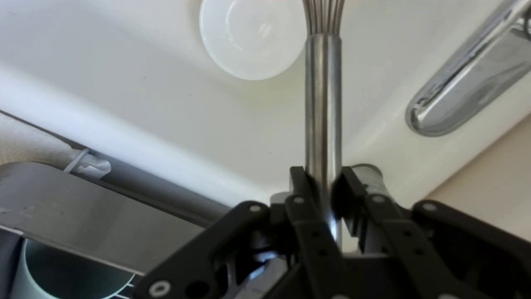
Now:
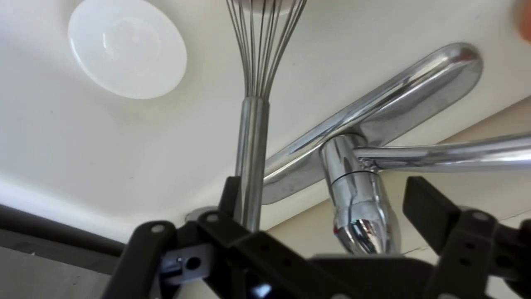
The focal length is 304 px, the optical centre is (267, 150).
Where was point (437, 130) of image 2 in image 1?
out of view
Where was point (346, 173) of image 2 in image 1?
out of view
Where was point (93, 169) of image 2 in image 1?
[234, 143]
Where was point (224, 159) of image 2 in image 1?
[376, 100]
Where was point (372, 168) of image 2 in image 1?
out of view
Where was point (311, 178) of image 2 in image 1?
[510, 78]
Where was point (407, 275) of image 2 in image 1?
on the gripper
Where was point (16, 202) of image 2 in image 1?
[173, 172]
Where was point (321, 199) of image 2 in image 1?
[518, 119]
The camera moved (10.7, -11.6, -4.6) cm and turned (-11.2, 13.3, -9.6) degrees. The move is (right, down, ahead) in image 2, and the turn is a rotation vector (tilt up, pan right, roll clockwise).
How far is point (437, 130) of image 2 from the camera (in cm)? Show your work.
In image 1: out of view, so can't triangulate
Depth by eye ≈ 31.1 cm
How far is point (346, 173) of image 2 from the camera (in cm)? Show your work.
In image 1: out of view, so can't triangulate
Depth by eye ≈ 26.2 cm
